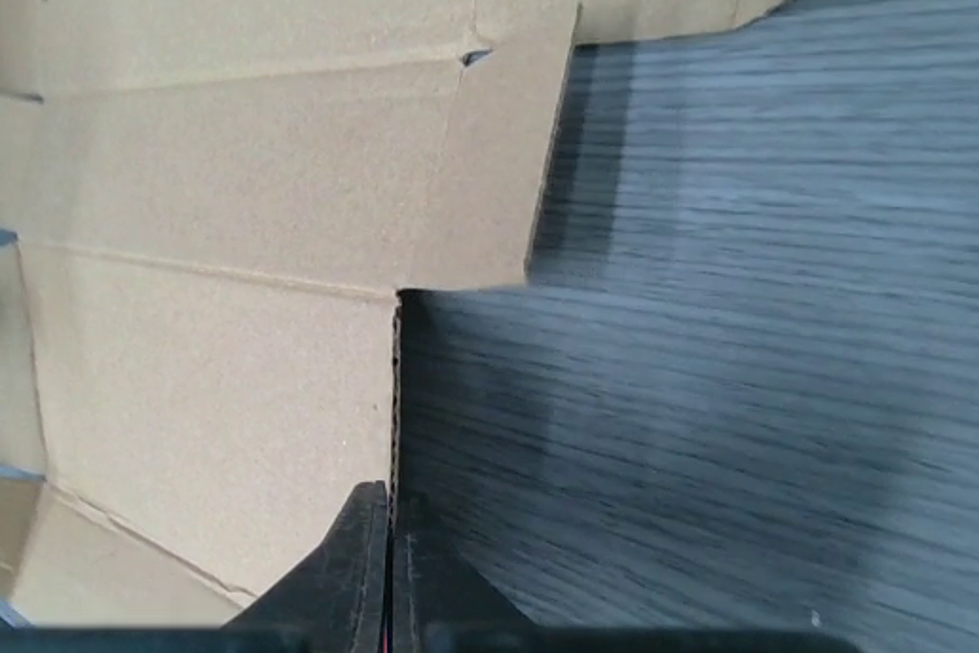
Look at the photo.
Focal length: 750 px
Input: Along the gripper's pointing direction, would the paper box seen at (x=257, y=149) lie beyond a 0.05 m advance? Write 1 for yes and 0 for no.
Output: 1
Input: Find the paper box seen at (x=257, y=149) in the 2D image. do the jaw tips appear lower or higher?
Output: The jaw tips are lower in the 2D image.
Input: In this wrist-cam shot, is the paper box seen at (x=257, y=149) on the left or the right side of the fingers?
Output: It's left for the paper box seen at (x=257, y=149).
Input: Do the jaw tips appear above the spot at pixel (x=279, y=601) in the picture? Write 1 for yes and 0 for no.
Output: 1.
